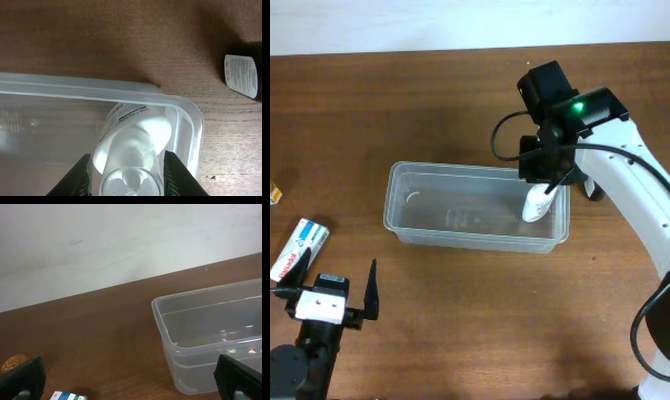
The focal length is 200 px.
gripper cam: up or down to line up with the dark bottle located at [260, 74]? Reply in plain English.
Up, in its own frame.
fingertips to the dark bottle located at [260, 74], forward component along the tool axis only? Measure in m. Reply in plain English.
Still 0.071 m.
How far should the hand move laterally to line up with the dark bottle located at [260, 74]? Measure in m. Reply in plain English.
Around 0.106 m to the right.
